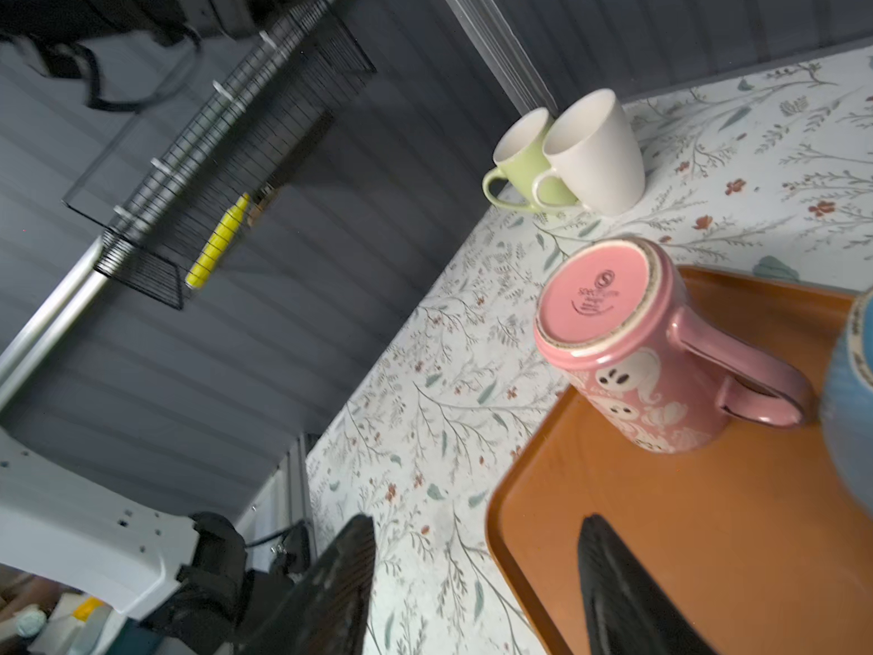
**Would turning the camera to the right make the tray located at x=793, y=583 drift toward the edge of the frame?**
no

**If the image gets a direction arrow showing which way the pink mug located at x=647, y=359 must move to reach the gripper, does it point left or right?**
left

